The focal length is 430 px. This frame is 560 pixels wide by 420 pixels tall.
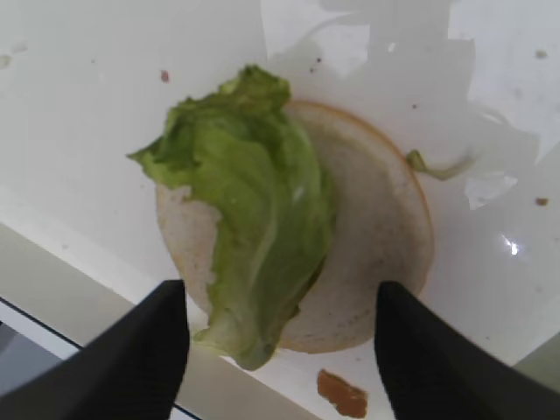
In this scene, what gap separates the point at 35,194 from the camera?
17.7cm

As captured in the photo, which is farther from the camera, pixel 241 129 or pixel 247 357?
pixel 247 357

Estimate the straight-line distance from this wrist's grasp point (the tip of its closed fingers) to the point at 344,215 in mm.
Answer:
36

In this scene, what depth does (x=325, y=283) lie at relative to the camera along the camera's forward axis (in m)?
0.14

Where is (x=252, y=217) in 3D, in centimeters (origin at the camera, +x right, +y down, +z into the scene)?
(-0.8, 0.6, 11.5)

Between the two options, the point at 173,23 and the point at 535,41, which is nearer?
the point at 535,41

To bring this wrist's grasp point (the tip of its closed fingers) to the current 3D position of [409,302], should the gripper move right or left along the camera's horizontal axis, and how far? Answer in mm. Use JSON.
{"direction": "right", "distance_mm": 30}

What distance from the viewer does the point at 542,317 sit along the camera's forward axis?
145 millimetres

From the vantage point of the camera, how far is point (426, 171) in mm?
132

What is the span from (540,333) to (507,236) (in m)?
0.04

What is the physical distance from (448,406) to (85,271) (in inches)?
6.46

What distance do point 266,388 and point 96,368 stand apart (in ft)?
0.43

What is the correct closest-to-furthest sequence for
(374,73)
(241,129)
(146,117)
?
(241,129) < (374,73) < (146,117)

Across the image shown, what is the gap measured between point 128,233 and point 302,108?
0.09 m

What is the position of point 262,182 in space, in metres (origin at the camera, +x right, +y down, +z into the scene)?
(-0.005, -0.004, 0.106)

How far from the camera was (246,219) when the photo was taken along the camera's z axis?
0.12 metres

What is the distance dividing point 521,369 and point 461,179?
3.03 inches

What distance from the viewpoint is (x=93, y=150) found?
0.525 feet

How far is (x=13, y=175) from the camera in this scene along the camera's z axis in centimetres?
17.5

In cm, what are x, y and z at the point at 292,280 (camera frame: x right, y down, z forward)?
(0.3, 2.4, 12.3)

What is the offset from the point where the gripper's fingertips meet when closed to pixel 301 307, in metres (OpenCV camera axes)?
(0.007, 0.006, 0.032)

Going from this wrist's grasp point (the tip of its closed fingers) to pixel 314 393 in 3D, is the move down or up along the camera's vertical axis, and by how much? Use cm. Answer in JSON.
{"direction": "down", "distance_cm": 5.2}

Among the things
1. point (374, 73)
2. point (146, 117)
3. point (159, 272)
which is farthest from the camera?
point (159, 272)

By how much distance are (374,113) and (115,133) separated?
0.09 m

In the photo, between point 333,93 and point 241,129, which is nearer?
point 241,129

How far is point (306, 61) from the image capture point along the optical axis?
0.13 meters

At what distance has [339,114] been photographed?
4.97 inches
